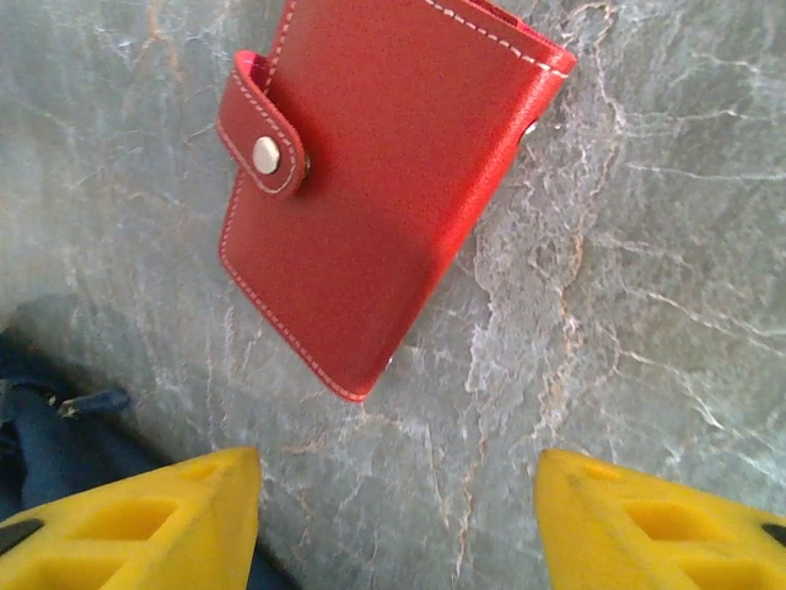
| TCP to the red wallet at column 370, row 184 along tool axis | 4.7 cm |
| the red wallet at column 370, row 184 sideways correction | 0.7 cm left |
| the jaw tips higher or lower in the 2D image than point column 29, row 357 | lower |
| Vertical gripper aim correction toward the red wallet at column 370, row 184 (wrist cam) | up |
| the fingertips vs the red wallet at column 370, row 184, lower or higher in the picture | lower |
